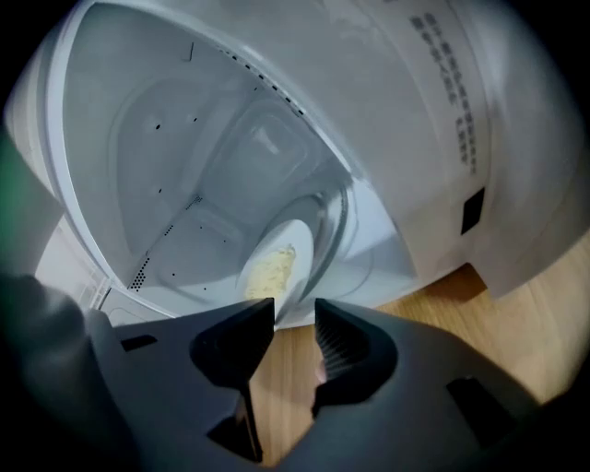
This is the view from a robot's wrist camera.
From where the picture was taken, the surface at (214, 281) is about 25.3 centimeters away.
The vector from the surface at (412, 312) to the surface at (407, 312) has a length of 0.6 centimeters.
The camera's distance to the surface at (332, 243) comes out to 15.5 centimeters.
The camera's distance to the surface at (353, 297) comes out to 12.3 centimeters.
